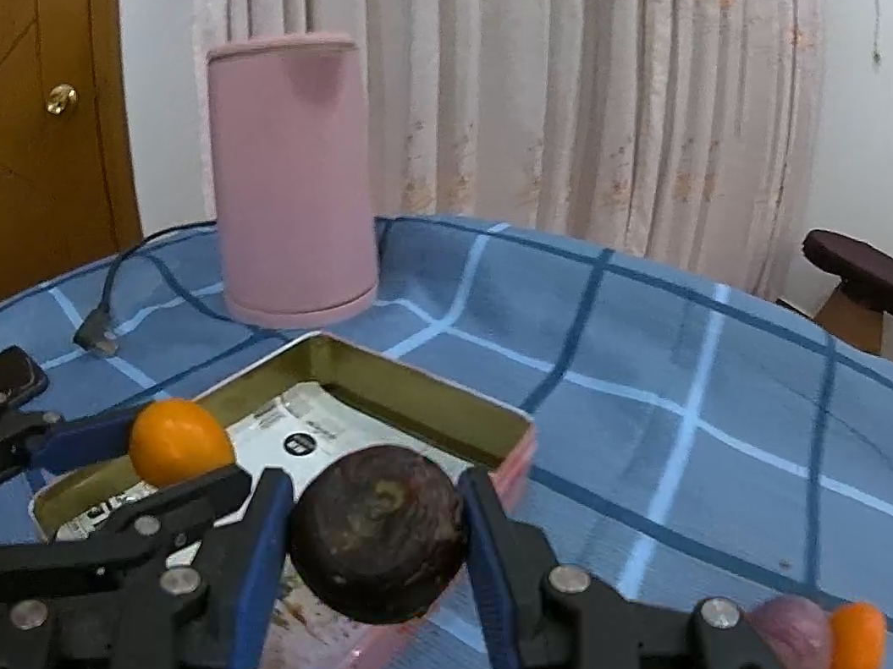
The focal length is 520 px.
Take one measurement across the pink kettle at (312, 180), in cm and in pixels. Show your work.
Actual size: about 12.3 cm
Opposite edges: (213, 188), (369, 176)
Size in the image = sqrt((369 - 213)^2 + (188 - 176)^2) = 156 px
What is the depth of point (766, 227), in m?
1.67
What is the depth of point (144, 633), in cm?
6.1
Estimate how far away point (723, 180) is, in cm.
149.1
